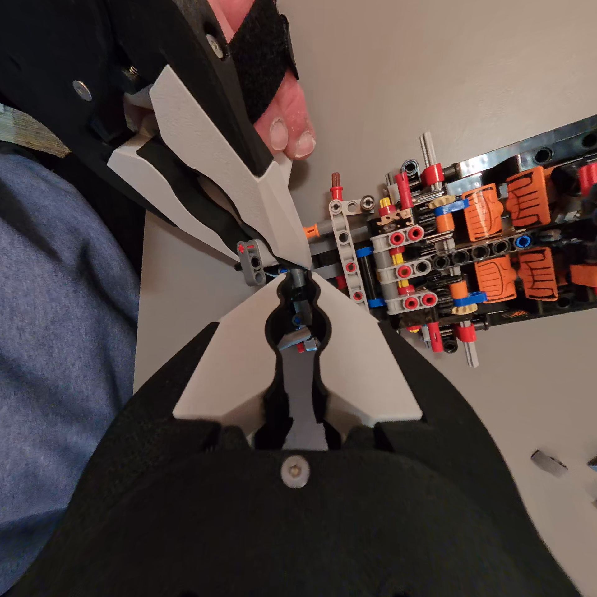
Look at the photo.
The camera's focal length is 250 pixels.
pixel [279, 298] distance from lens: 108 millimetres
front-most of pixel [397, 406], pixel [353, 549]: Pixel [353, 549]
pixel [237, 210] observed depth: 114 millimetres
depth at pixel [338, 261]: 151 millimetres
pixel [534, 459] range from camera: 156 millimetres
